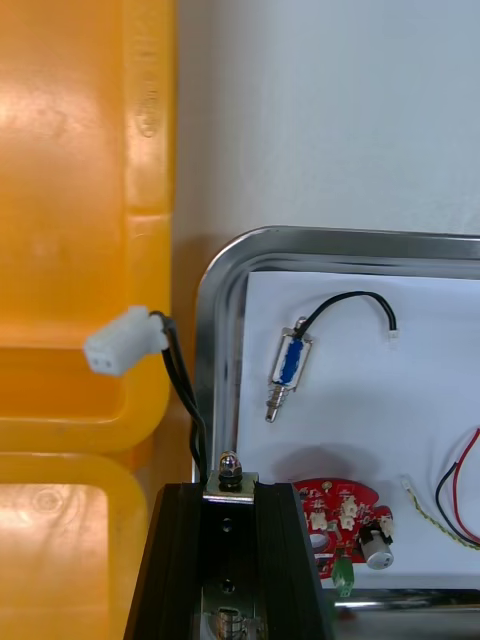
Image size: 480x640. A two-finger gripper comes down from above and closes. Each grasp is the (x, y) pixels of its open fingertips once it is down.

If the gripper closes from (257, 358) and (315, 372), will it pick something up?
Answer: Yes

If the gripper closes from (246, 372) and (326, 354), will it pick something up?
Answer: Yes

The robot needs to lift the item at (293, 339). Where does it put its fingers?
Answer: [[253, 348], [317, 368]]

